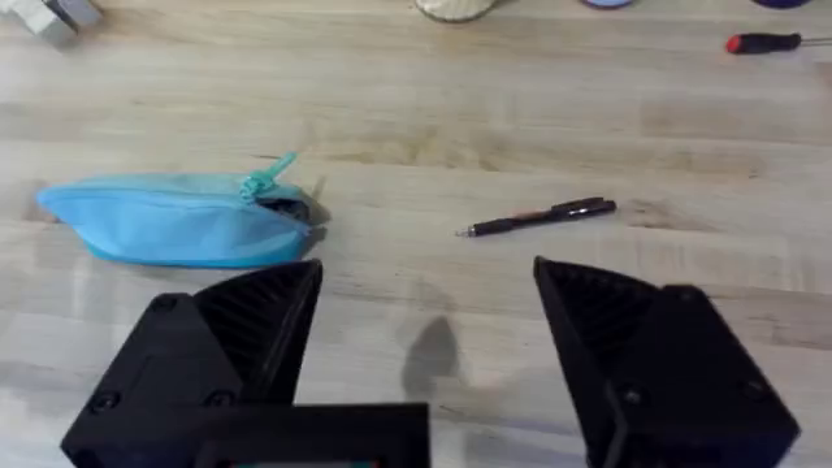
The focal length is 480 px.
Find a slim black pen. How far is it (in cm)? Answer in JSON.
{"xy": [540, 216], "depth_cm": 42.9}
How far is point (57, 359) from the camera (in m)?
0.444
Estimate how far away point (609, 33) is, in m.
0.489
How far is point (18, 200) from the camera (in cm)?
50.3
